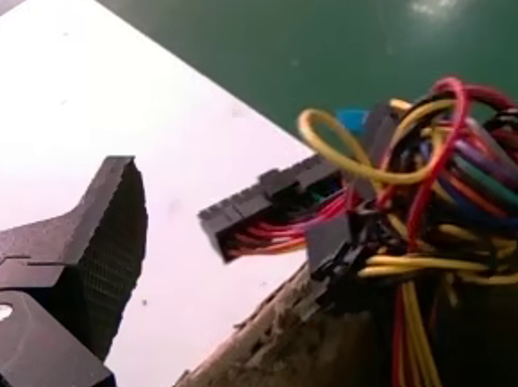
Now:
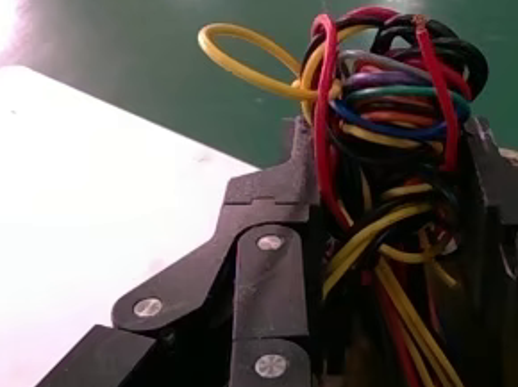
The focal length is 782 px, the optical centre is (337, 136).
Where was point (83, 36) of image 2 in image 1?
out of view
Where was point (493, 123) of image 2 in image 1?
hidden
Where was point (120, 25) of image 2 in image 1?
out of view
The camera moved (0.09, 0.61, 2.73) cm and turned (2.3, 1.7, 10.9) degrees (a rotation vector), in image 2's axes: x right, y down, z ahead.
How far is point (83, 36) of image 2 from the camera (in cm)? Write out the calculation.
In image 1: out of view, so can't triangulate
Estimated depth ≈ 198.9 cm
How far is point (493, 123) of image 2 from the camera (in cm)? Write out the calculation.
In image 1: hidden, so can't triangulate
Estimated depth ≈ 144.0 cm
